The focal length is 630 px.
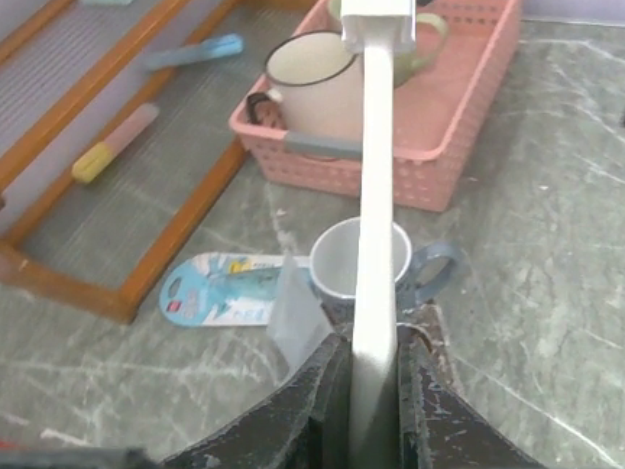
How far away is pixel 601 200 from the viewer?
0.526 meters

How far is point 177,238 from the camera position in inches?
23.83

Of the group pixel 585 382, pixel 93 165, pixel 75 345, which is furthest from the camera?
pixel 93 165

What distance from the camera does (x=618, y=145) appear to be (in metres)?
0.562

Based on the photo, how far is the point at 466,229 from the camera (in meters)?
0.546

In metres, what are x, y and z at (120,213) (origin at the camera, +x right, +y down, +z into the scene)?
(-0.192, -0.020, 0.675)

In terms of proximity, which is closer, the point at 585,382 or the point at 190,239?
the point at 585,382

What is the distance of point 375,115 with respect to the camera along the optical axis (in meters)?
0.134

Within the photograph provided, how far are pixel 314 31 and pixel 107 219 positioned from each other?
290mm

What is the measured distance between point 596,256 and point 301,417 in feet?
1.527

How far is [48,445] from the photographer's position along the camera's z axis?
0.520 meters

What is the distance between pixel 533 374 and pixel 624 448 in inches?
3.21

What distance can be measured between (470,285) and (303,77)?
0.255 metres

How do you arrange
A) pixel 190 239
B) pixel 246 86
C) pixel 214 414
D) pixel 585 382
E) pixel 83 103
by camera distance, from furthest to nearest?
1. pixel 246 86
2. pixel 190 239
3. pixel 83 103
4. pixel 214 414
5. pixel 585 382

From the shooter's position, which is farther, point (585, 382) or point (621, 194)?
point (621, 194)

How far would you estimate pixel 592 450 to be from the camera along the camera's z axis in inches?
15.55

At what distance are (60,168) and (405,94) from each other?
0.374m

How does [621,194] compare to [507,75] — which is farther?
[507,75]

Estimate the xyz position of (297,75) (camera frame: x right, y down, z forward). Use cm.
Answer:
(-1.2, -14.8, 60.6)

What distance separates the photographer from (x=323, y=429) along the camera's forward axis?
0.293 ft

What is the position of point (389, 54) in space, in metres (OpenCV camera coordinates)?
(0.017, -0.038, 0.133)

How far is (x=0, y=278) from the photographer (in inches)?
25.32

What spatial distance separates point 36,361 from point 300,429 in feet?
1.823
